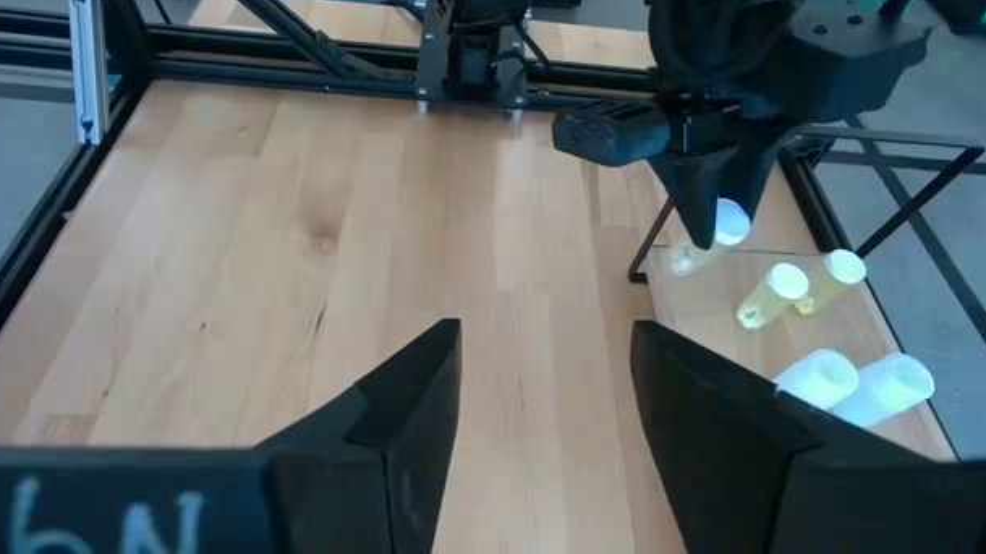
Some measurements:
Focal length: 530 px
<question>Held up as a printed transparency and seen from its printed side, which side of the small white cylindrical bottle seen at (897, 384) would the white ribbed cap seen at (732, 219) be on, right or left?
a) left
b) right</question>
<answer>a</answer>
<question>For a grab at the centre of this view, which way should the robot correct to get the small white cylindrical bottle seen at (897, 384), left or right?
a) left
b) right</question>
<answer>b</answer>
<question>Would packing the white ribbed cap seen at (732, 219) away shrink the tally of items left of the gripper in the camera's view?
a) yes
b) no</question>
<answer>b</answer>
